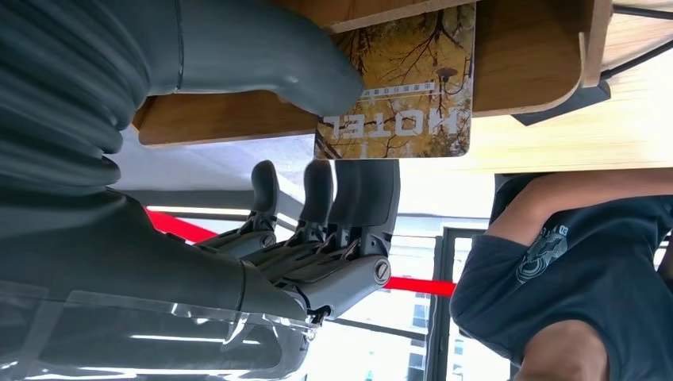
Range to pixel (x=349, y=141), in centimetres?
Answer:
10.0cm
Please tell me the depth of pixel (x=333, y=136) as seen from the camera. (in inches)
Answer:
4.0in
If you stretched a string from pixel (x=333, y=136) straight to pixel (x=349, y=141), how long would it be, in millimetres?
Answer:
6mm
